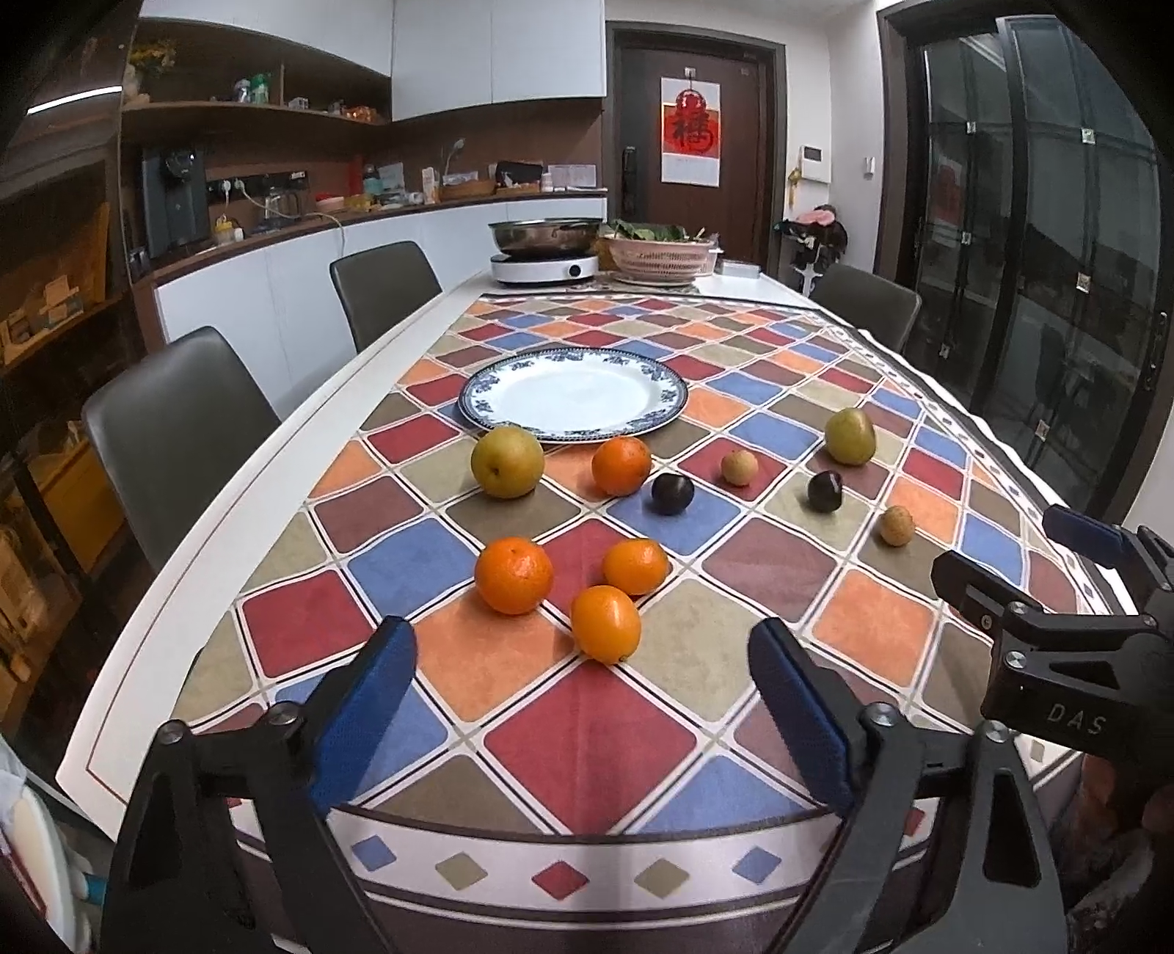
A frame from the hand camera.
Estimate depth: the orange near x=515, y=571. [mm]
214 mm.
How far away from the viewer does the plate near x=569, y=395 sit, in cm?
Approximately 43.3 cm.
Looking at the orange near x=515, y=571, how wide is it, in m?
0.038 m wide.
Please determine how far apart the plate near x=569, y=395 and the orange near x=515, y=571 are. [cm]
About 25.8 cm apart.
